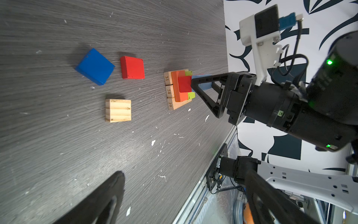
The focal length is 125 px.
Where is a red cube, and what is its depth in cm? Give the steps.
Pixel: (132, 67)
Edges: (121, 68), (143, 66)
Size in the image = √((143 − 121)² + (68 − 66)²) = 22 px
True size ≈ 3.3 cm
Distance from the camera = focal length × true size ÷ size in the image = 125 × 3.3 ÷ 22 = 18.8 cm
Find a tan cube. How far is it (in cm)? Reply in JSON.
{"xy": [118, 110], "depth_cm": 17.2}
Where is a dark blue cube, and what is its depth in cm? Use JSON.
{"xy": [95, 66], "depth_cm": 14.9}
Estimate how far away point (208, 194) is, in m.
0.418
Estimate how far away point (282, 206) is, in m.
0.061
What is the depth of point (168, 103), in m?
0.269
